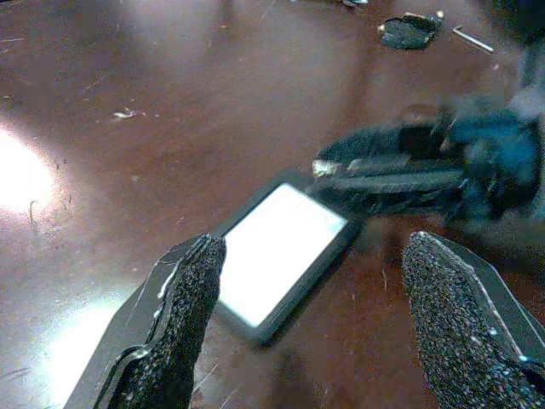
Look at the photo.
Between point (472, 90) and the flat grey white-faced key tag at (281, 252), the lens is nearest to the flat grey white-faced key tag at (281, 252).
Comparing point (7, 72) and point (480, 284), the smaller distance from the camera belongs to point (480, 284).
Of the two, point (227, 223) and point (306, 318), the one nearest the camera is point (306, 318).
The direct distance between point (480, 284) and the flat grey white-faced key tag at (281, 252) works out to 13.2 cm.
The scene depth at point (317, 163) is 20.3 cm.
